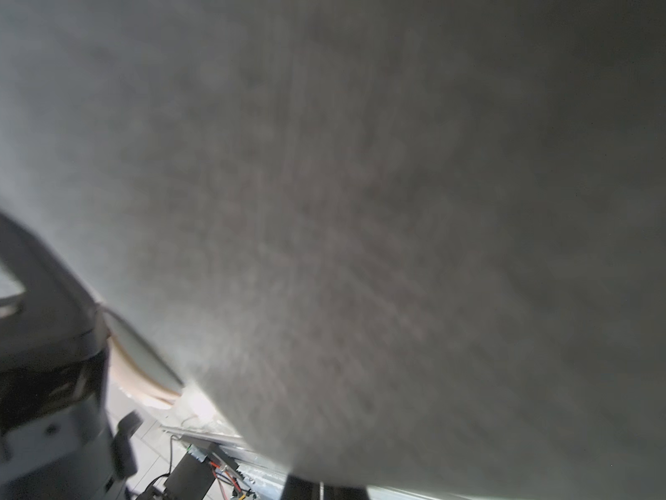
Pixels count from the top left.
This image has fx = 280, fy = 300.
Q1. Which one's further back, point column 373, row 479 or point column 208, row 473?
A1. Point column 208, row 473

Q2. What's the depth to point column 346, row 427?
A2. ~0.085 m

Q3. how far away is point column 57, row 341 from the camera in this shot
A3. ~0.105 m

Q4. Not the pixel distance, the real one: how far is point column 373, row 479 from point column 75, row 341?
A4. ~0.123 m

Q5. Point column 341, row 476 vs point column 93, row 308: is the first one nearer the camera? Yes or no?
A5. Yes

Q6. distance from camera to point column 75, row 341?
A6. ~0.109 m

Q7. how far is it point column 93, row 308 to point column 208, row 473
A7. ~0.411 m

